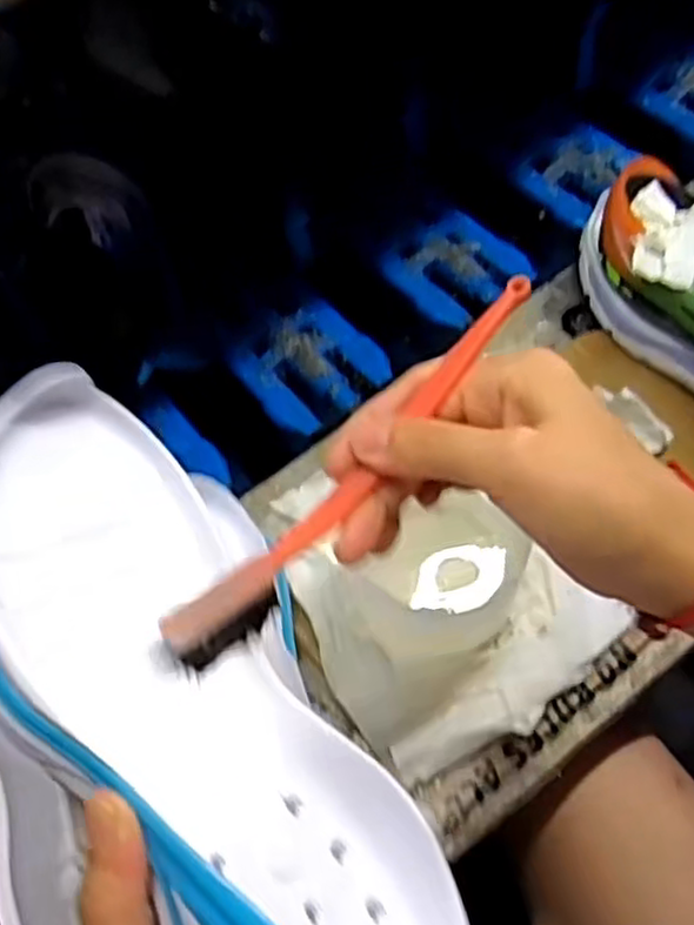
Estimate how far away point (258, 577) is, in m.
0.273
